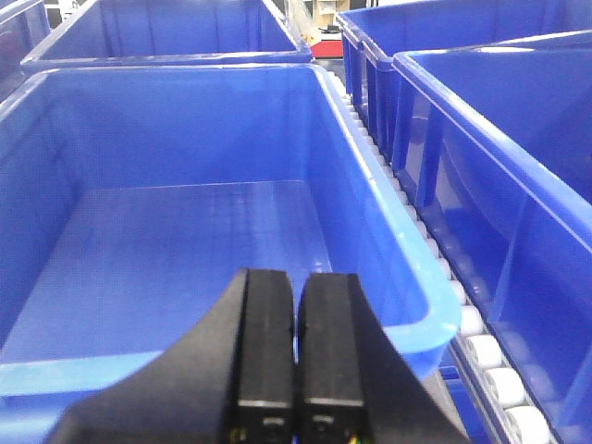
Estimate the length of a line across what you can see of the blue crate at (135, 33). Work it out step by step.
Actual span ≈ 35.0 cm
Endpoints: (48, 37), (291, 27)
Apparent span = sqrt((291 - 48)^2 + (37 - 27)^2) = 243 px
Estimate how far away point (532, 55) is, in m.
0.596
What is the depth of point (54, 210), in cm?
49.9
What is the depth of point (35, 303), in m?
0.425
